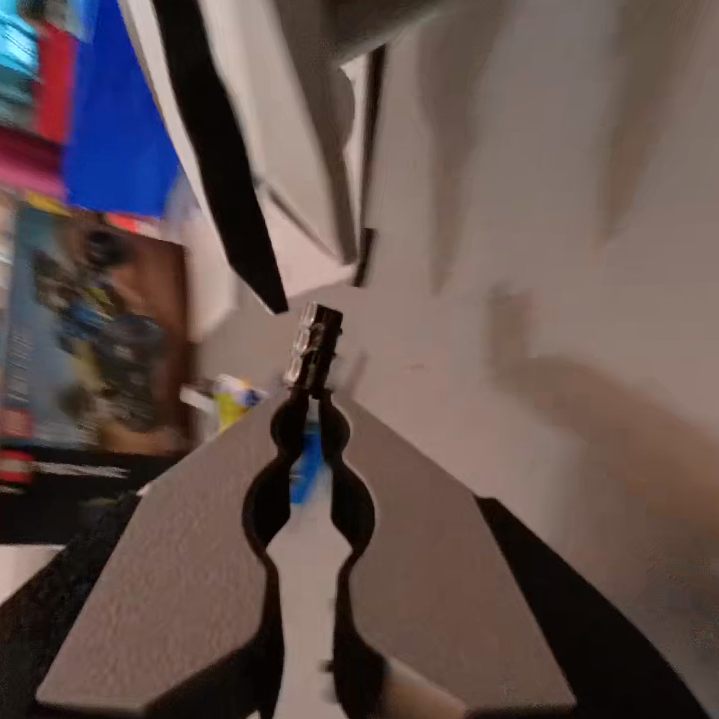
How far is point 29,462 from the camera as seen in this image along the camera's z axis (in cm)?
35.6

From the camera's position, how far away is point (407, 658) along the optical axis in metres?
0.065

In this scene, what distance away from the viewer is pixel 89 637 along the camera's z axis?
64 millimetres

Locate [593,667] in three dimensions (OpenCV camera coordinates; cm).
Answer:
(2.9, 3.9, 6.6)

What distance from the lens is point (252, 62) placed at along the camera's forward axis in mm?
119

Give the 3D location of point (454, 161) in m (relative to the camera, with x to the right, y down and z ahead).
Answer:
(0.030, -0.063, 0.206)

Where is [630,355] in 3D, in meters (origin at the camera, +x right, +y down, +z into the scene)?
(0.061, 0.001, 0.136)

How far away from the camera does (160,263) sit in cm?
46.9

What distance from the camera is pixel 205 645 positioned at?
0.064m

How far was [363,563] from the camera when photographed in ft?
0.260

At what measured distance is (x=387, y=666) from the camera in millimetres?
63

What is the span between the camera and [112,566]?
0.246 feet
